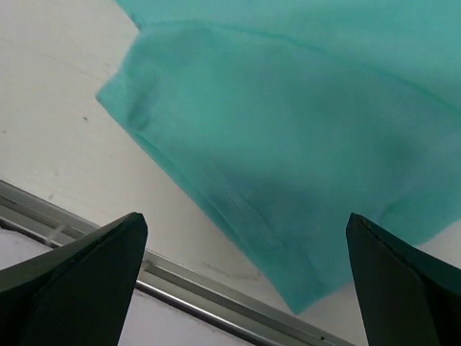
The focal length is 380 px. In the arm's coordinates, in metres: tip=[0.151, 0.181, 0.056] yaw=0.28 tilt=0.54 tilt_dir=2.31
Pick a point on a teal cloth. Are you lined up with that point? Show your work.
Teal cloth: pixel (307, 84)
Spot straight below the gripper: (272, 179)
Gap right in the picture ≈ 0.015 m
Gap up in the picture ≈ 0.048 m
Picture right, in the arm's axes = (cos(yaw), sin(yaw)) = (cos(0.28), sin(0.28)) = (0.961, 0.276)
Picture up, in the arm's axes = (-sin(yaw), cos(yaw)) = (-0.276, 0.961)
Move = gap right · picture right + gap up · picture up = 0.015 · (0.961, 0.276) + 0.048 · (-0.276, 0.961) = (0.001, 0.050) m
New position = tip + move = (0.151, 0.181) + (0.001, 0.050) = (0.152, 0.231) m
Length of the move = √(0.001² + 0.050²) = 0.050 m
Lined up (within 0.02 m)? 0.050 ≥ 0.02, so no
